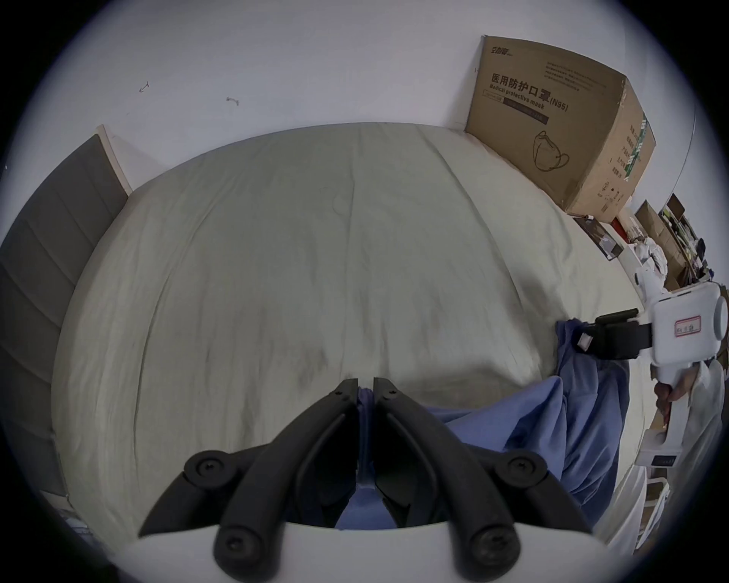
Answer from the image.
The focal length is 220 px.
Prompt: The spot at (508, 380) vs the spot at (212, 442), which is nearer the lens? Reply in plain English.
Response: Measured from the camera, the closer of the spot at (508, 380) and the spot at (212, 442) is the spot at (212, 442).

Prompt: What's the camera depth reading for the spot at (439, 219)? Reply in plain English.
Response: The camera's distance to the spot at (439, 219) comes out to 31.0 centimeters.

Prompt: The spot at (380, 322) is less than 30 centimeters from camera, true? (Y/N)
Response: Y.

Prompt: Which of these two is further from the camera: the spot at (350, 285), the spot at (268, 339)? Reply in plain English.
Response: As for the spot at (350, 285) and the spot at (268, 339), the farther away is the spot at (350, 285).

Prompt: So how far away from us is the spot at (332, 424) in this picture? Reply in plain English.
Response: Judging by eye, the spot at (332, 424) is 7.1 centimeters from the camera.

